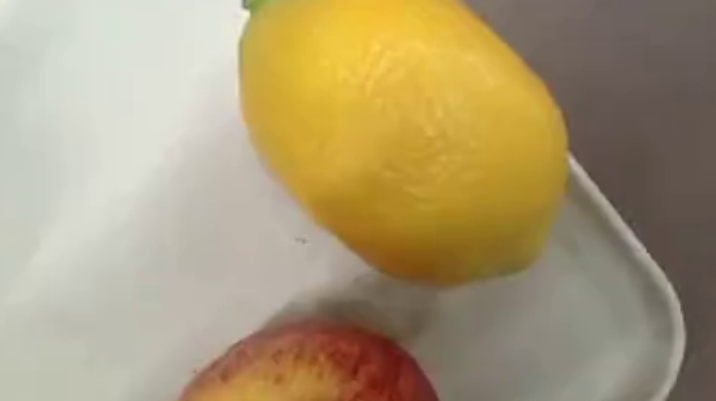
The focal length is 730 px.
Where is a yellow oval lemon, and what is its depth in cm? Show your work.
Location: (405, 122)
Edges: (305, 209), (488, 26)
Apparent span = √((488 − 305)² + (209 − 26)²) = 259 px
Real span ≈ 5.5 cm
Depth = focal length × real span ÷ apparent span = 730 × 5.5 ÷ 259 = 15.5 cm
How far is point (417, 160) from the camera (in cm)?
14.8
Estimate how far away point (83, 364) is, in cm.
22.1
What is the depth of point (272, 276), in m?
0.214
